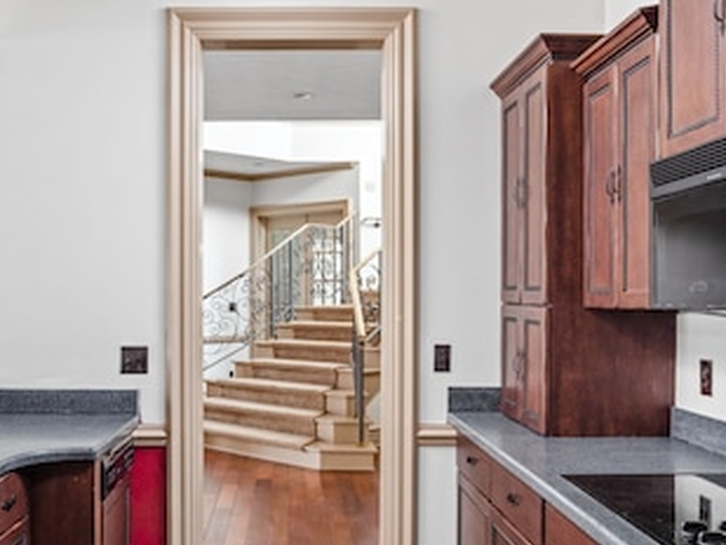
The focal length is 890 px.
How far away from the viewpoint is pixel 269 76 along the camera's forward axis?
4792mm

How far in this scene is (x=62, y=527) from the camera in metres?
2.67

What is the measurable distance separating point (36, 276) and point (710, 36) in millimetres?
2520

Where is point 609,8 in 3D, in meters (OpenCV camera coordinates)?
(0.93, -1.01, 3.52)

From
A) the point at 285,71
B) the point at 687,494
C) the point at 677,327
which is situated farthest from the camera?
the point at 285,71

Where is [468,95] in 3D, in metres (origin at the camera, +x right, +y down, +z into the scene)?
(0.41, -0.69, 3.55)

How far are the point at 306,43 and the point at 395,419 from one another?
152 centimetres

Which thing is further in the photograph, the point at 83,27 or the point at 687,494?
the point at 83,27

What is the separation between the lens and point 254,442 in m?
7.12

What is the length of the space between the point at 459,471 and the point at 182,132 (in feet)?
5.56

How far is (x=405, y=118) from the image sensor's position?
3477 mm

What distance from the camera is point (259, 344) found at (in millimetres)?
8666

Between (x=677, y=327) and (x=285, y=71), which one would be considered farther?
(x=285, y=71)

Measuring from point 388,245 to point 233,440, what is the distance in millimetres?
4229

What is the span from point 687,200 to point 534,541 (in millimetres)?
971

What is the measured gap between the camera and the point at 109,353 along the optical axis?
135 inches

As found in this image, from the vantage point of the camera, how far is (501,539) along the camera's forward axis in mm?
2729

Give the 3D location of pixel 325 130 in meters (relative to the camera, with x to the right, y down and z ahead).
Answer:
(-0.43, -1.55, 9.78)

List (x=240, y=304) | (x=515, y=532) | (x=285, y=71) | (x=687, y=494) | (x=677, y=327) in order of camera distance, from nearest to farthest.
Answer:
(x=687, y=494) → (x=515, y=532) → (x=677, y=327) → (x=285, y=71) → (x=240, y=304)

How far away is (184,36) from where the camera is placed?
344 cm

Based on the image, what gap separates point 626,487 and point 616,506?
22cm

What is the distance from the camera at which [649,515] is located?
1920 mm

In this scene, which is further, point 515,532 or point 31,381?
point 31,381
